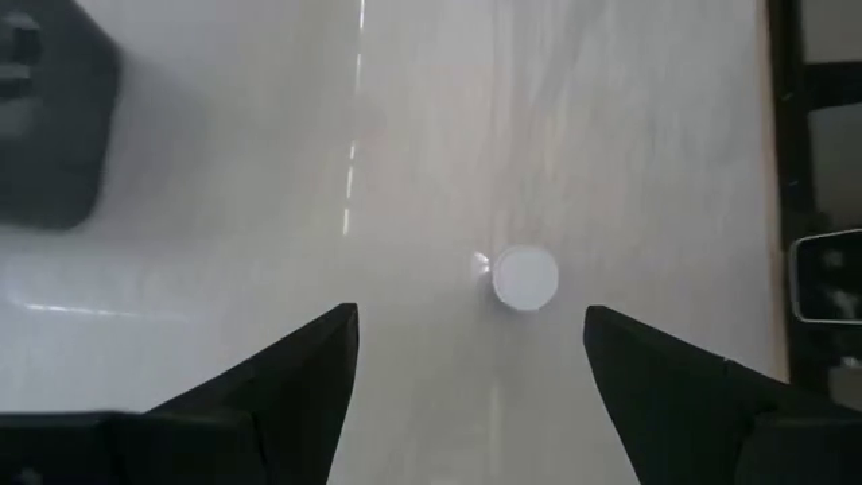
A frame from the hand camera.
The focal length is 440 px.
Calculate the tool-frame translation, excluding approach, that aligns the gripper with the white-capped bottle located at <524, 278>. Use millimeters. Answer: Right 29 millimeters, down 22 millimeters.
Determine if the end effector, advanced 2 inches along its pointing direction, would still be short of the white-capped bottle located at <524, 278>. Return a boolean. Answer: True
